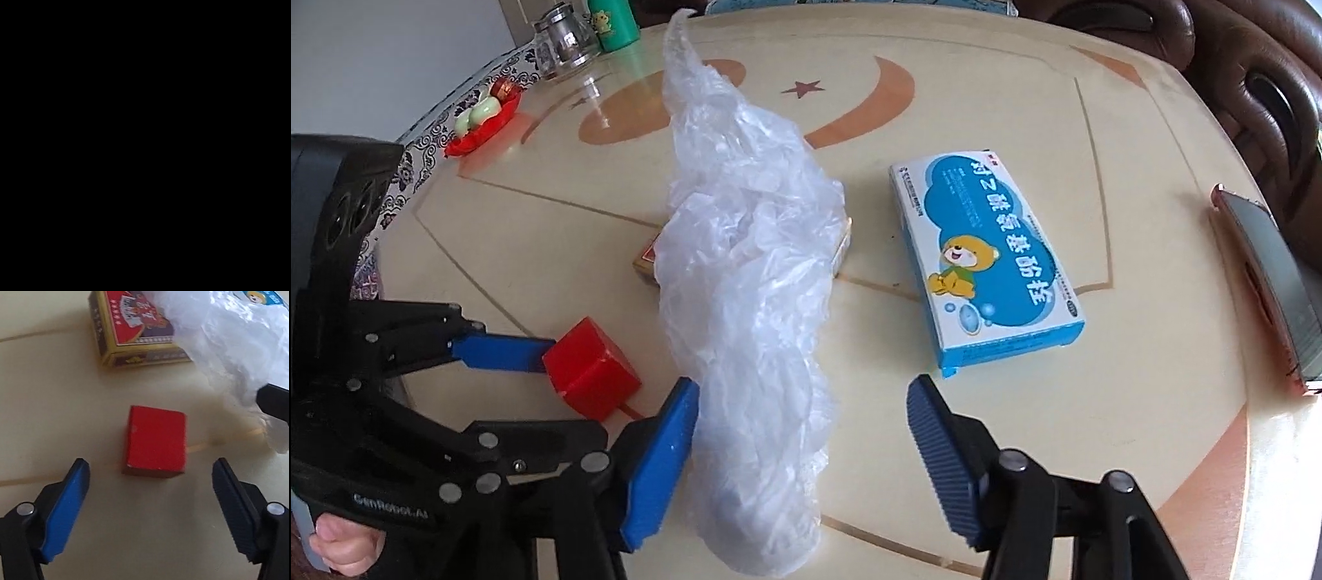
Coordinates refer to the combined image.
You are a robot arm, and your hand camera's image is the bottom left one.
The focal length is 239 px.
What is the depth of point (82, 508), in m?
0.116
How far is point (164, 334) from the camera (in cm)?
14.3
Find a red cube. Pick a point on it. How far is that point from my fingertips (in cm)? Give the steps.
Where the fingertips would meet: at (150, 464), depth ≈ 13.1 cm
Red cube: at (155, 446), depth ≈ 10.8 cm
Forward = object depth − fingertip depth = 10.8 − 13.1 = -2.3 cm
Right of the fingertips ≈ 0.2 cm
Down from the fingertips ≈ -1.5 cm
Total distance = √(forward² + right² + down²) = √((-2.3)² + 0.2² + (-1.5)²) = 2.8 cm
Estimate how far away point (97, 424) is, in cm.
13.7
